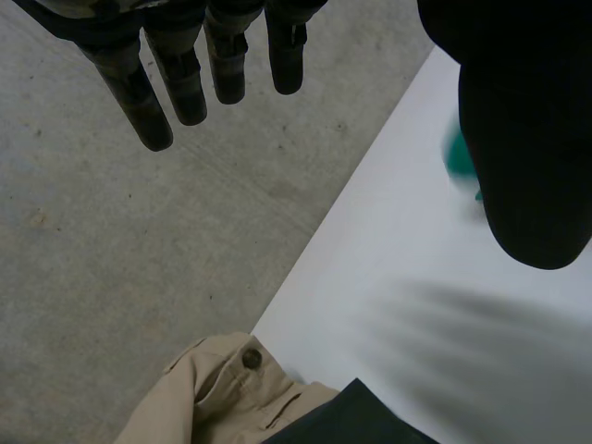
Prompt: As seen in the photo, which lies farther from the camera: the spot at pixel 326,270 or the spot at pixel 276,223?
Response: the spot at pixel 276,223

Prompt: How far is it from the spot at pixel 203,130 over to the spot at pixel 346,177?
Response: 12 in

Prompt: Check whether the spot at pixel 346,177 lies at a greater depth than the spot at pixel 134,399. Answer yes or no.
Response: yes

